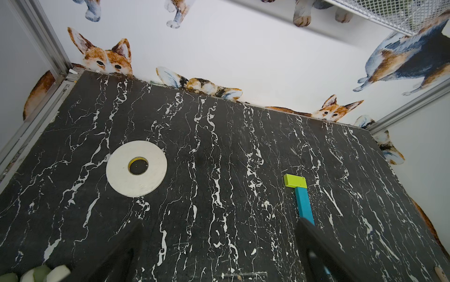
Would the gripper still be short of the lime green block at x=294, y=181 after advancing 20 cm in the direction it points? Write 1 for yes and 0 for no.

1

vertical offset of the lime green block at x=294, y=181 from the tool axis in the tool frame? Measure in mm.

down: 206 mm

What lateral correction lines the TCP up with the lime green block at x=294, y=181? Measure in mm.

right: 203 mm

